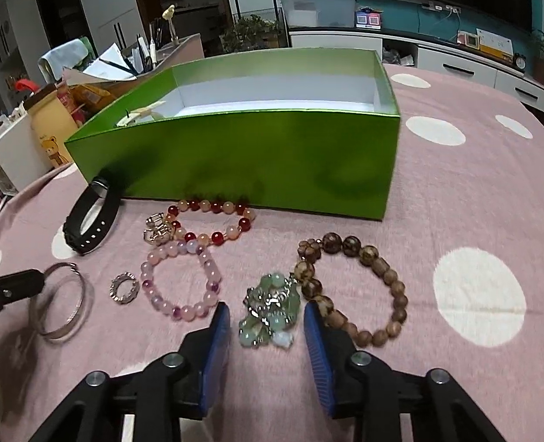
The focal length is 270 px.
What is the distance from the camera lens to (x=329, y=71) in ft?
0.906

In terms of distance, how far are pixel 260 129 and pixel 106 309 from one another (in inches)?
5.82

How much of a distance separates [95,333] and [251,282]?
0.356 feet

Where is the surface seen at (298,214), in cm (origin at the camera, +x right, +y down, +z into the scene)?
(1.8, -0.5, 18.0)

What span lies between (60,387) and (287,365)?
14.8cm

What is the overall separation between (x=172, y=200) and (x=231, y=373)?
14.8 cm

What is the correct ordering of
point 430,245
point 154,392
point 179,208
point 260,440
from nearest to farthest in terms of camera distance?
point 154,392 → point 260,440 → point 430,245 → point 179,208

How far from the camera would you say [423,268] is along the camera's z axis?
0.137m

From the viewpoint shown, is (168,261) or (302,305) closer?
(302,305)

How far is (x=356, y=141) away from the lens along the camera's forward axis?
0.425ft

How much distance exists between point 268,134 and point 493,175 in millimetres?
215

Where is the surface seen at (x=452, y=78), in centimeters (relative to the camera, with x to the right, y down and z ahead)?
(36.0, -29.6, 39.1)

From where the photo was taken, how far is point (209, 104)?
351 millimetres

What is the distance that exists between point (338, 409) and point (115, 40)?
10.459 feet

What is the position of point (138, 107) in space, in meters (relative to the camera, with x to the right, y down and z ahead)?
(-0.161, -0.142, 0.278)

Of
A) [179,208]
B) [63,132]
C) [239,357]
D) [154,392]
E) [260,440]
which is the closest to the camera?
[154,392]

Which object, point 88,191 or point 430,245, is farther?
point 88,191

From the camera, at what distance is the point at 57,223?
22.3cm

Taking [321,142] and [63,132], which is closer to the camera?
[321,142]

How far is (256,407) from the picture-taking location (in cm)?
9.9

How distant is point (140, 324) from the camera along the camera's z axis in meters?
0.136

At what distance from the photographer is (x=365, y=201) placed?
15.7 cm

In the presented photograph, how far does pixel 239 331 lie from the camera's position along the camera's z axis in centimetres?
12.5
